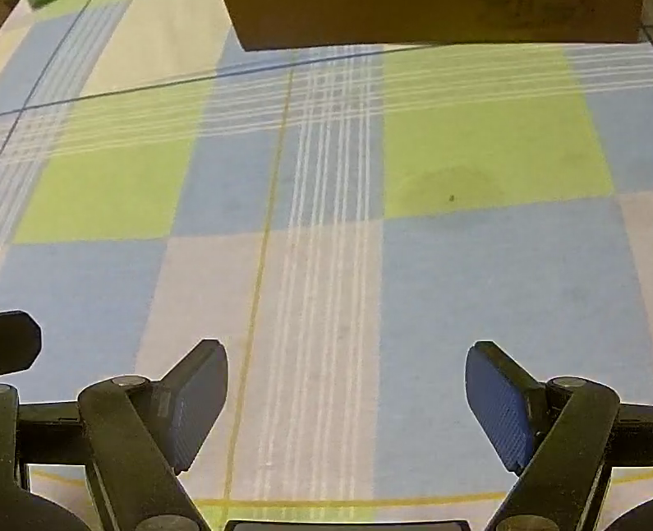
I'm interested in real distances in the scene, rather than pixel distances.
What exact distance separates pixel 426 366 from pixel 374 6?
0.943ft

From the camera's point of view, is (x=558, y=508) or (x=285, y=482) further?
(x=285, y=482)

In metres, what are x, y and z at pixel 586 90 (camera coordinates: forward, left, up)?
(0.405, -0.188, 0.124)

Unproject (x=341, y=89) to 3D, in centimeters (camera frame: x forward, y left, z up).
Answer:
(46.3, -1.1, 13.6)

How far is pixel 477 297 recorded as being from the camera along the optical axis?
335mm

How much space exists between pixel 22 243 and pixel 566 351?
395 mm

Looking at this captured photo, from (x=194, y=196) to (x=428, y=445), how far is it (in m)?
0.242

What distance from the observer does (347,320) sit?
1.135 ft

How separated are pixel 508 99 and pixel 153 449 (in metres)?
0.399

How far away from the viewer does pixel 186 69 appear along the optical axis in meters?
0.524

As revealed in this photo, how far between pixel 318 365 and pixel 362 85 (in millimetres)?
232

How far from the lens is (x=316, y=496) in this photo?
0.961ft

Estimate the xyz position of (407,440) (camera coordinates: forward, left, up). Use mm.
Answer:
(299, -40, -88)

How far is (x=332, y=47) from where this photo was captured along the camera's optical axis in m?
0.496

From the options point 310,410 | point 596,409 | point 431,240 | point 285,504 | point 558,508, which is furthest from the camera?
point 431,240

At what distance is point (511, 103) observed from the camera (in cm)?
41.3

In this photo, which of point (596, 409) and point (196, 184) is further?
point (196, 184)

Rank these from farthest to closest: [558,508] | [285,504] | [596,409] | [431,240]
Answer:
[431,240]
[285,504]
[596,409]
[558,508]

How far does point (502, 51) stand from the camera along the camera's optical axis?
1.472 feet

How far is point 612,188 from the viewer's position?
1.157 ft

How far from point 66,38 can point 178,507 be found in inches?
26.64

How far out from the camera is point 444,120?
0.419m

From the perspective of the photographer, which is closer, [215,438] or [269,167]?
[215,438]
